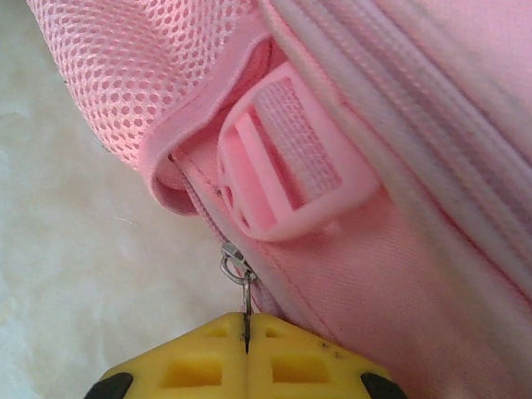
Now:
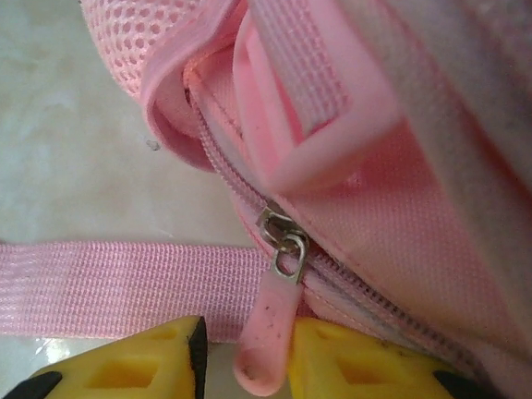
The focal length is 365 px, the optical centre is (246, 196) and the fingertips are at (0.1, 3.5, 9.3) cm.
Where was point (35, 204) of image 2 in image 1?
out of view
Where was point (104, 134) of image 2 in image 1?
[60, 139]
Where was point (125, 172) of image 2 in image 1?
[82, 172]
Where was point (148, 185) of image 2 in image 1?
[105, 183]
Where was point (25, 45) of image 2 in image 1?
out of view
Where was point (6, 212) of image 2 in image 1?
out of view
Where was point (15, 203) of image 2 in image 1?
out of view
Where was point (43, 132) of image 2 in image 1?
[0, 138]
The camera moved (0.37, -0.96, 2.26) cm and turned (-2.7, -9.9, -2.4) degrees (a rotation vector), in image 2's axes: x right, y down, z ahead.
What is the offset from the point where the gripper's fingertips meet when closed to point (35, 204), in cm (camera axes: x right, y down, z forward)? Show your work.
In image 1: out of view, so can't triangulate
Depth ≈ 11.5 cm
Right of the camera = (x - centre x) × depth / focal length = (35 - 246) × 11.5 / 365 = -6.6 cm
Down from the camera = (y - centre y) × depth / focal length = (204 - 196) × 11.5 / 365 = 0.3 cm
Offset = (right, down, depth) - fingertips = (-6.6, 0.3, 11.5) - (0.1, 3.5, 9.3) = (-6.7, -3.2, 2.2) cm
Between the fingers? no
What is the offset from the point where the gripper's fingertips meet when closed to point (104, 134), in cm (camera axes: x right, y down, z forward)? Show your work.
In image 1: (60, 139)
Lens distortion: small
Without the rotation = (60, 139) rotated by (2.7, 9.9, 2.4) degrees = (135, 120)
Shift in x = 135 - 104 = 31 px
Pixels from centre = 135 - 246 = -111 px
Depth = (focal length × move right - pixels from centre × move ahead) / shift = (365 × 0.37 - (-111) × 2.26) / 31 = (135.05 - (-250.86)) / 31 = 385.91 / 31 = 12.4 cm
Right of the camera = (x - centre x) × depth / focal length = (104 - 246) × 12.4 / 365 = -4.8 cm
Down from the camera = (y - centre y) × depth / focal length = (134 - 196) × 12.4 / 365 = -2.1 cm
Offset = (right, down, depth) - fingertips = (-4.8, -2.1, 12.4) - (0.1, 3.5, 9.3) = (-4.9, -5.6, 3.1) cm
Between the fingers? no
